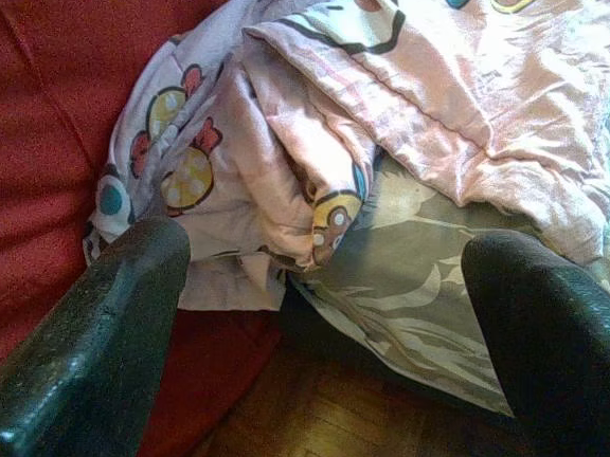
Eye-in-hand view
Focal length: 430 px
I'm trying to tell which is farther from the camera, the pink cartoon blanket seen at <306, 159> or pixel <122, 400>.

The pink cartoon blanket seen at <306, 159>

I'm trying to tell which is farther from the camera, pixel <133, 349> or pixel <3, 38>.

Pixel <3, 38>

I'm trying to tell which is farther from the camera, pixel <479, 273> or pixel <573, 313>.

Pixel <479, 273>

I'm trying to tell which is farther from the camera, pixel <442, 362> or pixel <366, 187>.

Pixel <442, 362>

Say how far the pink cartoon blanket seen at <306, 159> is from pixel <573, 313>. [cm]

About 27.3 centimetres

I'd like to know the distance between pixel <479, 273> and pixel <442, 362>. [cm]

About 35.4 centimetres

Please determine how far apart pixel <122, 400> and pixel <3, 38> are. [cm]

About 29.1 centimetres

